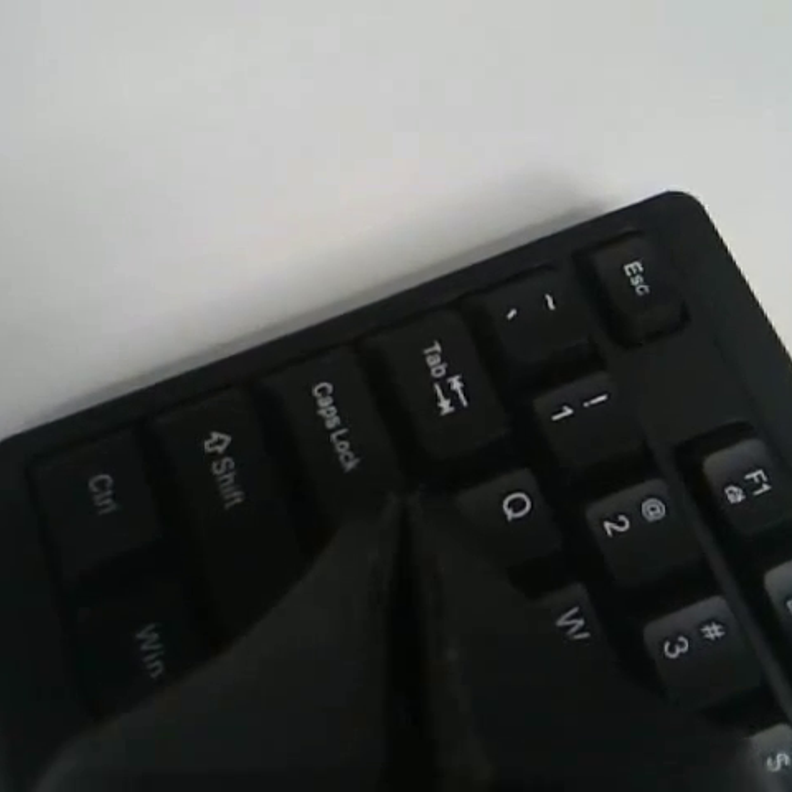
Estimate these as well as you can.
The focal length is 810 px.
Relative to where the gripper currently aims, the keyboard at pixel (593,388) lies 1.2 in to the right and 0.9 in up.
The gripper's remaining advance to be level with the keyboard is 0.8 in.
